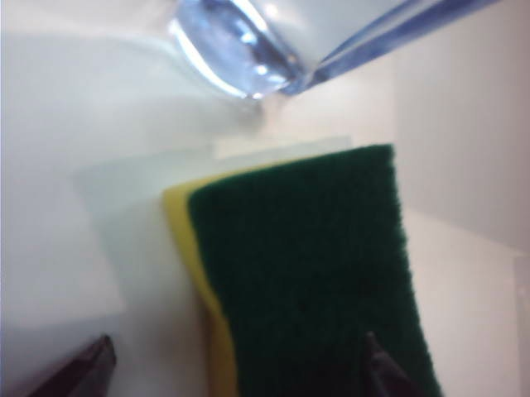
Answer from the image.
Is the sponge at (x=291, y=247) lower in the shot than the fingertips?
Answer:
no
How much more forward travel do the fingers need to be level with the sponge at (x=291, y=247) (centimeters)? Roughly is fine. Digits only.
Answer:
2
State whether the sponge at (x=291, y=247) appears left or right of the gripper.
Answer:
right
